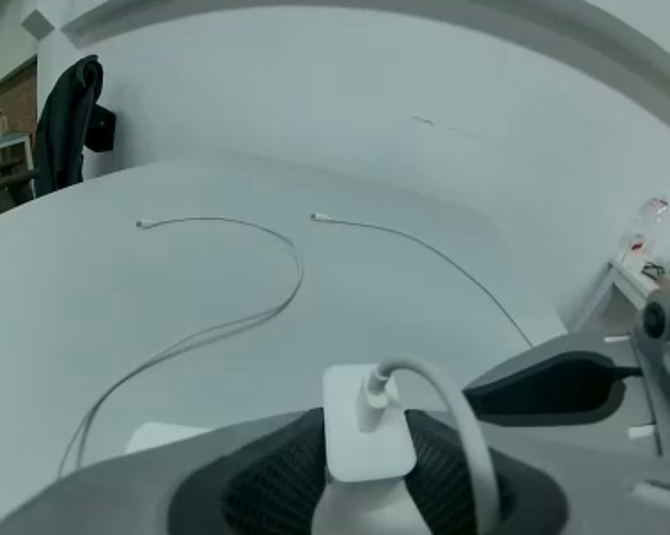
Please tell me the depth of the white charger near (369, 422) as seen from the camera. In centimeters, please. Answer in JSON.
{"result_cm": 8.9}

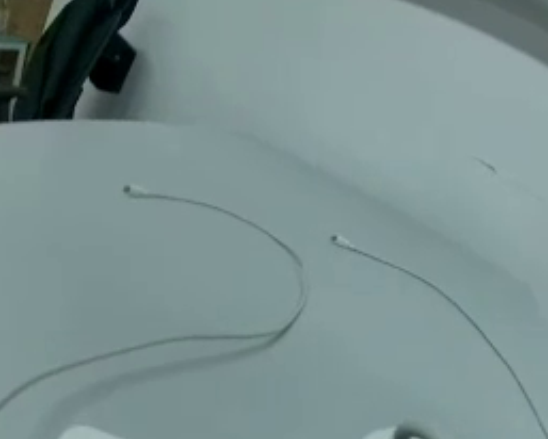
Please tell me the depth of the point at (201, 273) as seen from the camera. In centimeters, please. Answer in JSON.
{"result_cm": 32.0}

